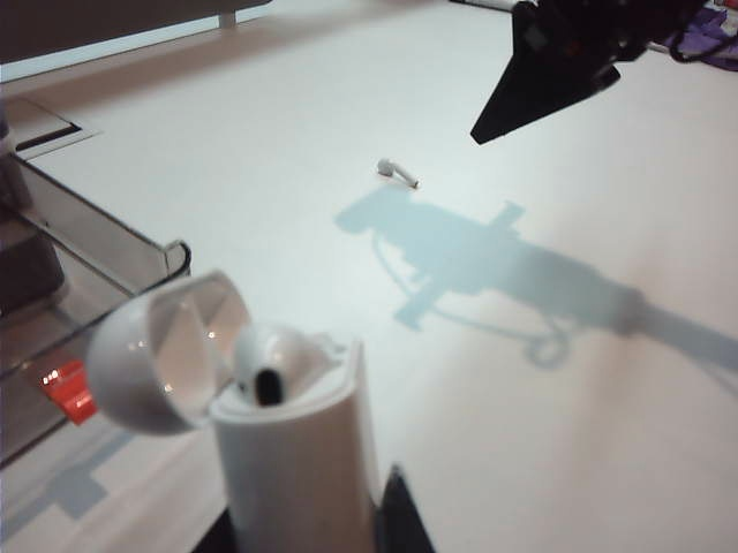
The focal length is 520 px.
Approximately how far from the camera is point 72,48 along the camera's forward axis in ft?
1.834

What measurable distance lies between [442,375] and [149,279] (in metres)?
0.166

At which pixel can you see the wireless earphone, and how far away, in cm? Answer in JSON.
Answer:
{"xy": [393, 167], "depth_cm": 47.5}

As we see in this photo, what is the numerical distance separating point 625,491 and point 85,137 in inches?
19.42

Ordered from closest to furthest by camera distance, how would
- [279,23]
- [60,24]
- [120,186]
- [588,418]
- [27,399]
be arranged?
[27,399] < [588,418] < [120,186] < [60,24] < [279,23]

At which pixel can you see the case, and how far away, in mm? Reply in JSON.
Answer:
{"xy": [302, 455], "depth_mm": 69}

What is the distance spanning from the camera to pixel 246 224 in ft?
1.304

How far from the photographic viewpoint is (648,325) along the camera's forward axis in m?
0.358

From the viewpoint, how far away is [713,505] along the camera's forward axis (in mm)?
261

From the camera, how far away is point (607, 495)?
10.20 inches

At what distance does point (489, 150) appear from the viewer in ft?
1.764

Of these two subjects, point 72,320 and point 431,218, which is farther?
point 431,218

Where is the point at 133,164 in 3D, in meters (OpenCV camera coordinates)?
(-0.208, -0.096, 0.445)

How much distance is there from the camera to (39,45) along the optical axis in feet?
1.733

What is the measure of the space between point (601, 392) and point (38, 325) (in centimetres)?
32.9

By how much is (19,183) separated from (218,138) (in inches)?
9.17

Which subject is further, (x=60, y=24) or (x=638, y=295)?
(x=60, y=24)

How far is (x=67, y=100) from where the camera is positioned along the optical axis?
0.520 metres

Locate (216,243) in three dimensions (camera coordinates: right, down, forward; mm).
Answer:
(-117, -25, 377)
